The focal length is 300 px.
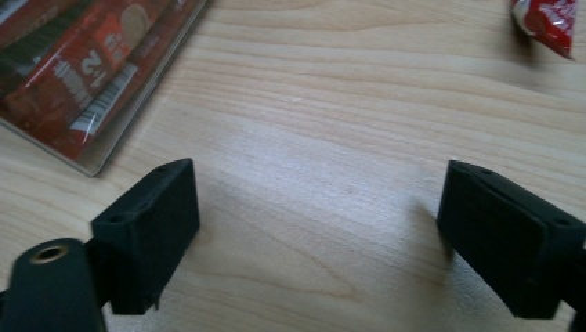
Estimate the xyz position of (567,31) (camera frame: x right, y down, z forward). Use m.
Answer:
(0.108, -0.053, 0.117)

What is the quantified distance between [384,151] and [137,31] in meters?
0.100

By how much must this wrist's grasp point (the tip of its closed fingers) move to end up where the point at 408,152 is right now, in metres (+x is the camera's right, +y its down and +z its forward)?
(0.035, -0.011, 0.002)

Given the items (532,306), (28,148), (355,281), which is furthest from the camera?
(28,148)

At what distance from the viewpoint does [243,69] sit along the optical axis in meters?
0.132

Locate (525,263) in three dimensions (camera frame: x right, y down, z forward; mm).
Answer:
(48, 20, 61)

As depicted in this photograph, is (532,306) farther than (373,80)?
No

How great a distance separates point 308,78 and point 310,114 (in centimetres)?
1.9

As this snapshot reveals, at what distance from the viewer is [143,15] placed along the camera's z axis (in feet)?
0.347

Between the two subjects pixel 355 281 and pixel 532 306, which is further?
pixel 355 281

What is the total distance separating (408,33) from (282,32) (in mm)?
60

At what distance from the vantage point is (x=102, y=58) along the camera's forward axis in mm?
96

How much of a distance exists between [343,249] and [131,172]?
0.080 meters

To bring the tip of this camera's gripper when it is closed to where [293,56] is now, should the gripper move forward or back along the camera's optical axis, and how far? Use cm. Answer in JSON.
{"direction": "forward", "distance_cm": 2.3}

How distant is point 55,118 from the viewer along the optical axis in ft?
0.287

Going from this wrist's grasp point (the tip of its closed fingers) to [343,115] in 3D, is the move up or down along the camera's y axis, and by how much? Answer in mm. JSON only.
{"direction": "up", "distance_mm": 27}

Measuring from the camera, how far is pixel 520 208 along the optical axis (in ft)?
0.206

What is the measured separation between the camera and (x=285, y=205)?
104 mm

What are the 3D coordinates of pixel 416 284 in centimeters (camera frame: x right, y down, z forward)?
(3.9, 3.7, 9.3)

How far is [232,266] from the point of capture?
9.5 cm

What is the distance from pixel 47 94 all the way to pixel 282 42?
9.3 centimetres

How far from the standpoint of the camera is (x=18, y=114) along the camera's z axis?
78mm

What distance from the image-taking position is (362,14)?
149mm

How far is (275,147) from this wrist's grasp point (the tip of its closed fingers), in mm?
20

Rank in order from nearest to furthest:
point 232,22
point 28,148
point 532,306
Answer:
point 532,306 < point 28,148 < point 232,22

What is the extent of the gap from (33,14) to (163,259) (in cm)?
7.3

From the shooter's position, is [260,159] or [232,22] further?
[232,22]
